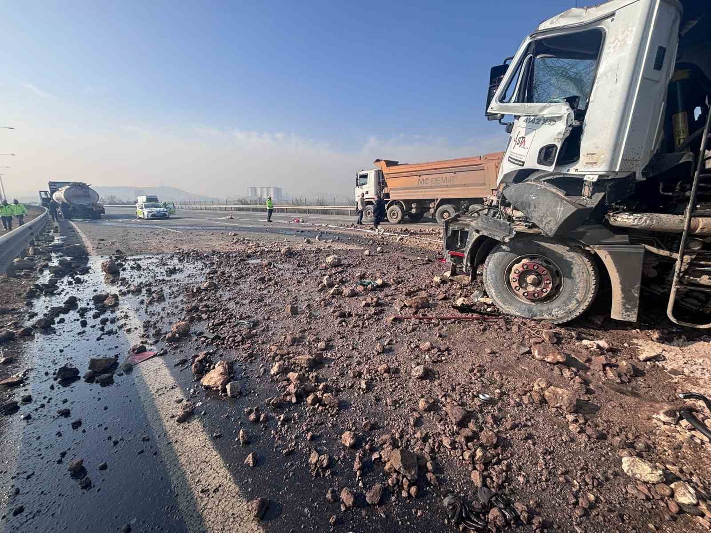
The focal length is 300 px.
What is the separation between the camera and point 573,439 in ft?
6.03

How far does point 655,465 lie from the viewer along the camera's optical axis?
165cm

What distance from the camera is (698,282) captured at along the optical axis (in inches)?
97.7

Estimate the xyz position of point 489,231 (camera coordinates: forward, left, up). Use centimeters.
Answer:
(344, -156, 41)

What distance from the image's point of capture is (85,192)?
22.2m

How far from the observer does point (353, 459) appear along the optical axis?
1.77m

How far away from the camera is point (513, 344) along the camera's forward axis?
2826 millimetres

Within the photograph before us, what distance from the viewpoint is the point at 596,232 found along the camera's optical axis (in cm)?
284

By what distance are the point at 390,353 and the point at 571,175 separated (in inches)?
104

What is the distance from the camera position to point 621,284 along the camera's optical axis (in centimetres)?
276

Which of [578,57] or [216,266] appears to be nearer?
[578,57]

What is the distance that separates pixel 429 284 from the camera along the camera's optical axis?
458 centimetres

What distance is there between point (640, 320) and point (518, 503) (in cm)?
293

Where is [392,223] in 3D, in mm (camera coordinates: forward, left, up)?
(14586, -1829, 2114)

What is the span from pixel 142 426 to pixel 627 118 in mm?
4740

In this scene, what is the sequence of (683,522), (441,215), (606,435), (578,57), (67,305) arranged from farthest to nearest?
(441,215)
(67,305)
(578,57)
(606,435)
(683,522)

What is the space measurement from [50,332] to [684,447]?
5.86 meters

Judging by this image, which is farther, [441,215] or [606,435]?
[441,215]

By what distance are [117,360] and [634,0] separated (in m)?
5.88

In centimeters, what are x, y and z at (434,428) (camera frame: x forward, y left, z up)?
(193, -51, -106)

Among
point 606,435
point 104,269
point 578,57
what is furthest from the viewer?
point 104,269

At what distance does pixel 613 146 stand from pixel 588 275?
1.23 m

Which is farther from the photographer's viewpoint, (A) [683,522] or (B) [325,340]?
(B) [325,340]
